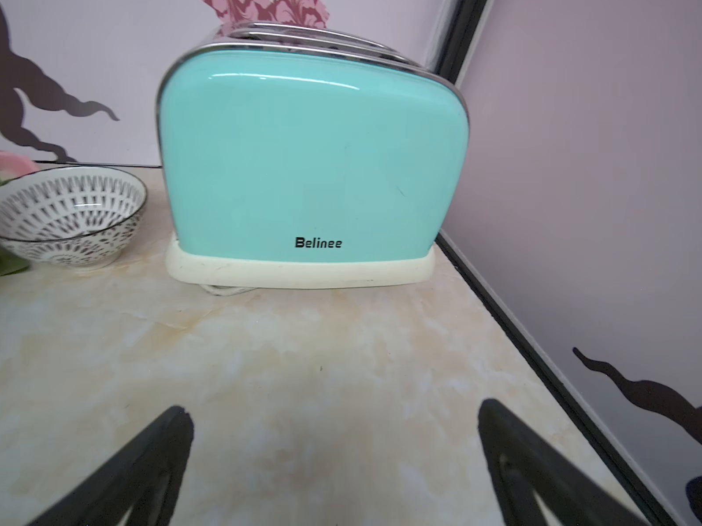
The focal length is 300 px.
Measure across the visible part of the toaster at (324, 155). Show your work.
Physical span ≈ 23.8 cm
Endpoints: (160, 153), (464, 157)
Span in the image = √((464 − 160)² + (157 − 153)²) = 304 px
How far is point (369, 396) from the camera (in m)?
0.242
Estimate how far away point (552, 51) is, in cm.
34.0
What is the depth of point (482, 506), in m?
0.199
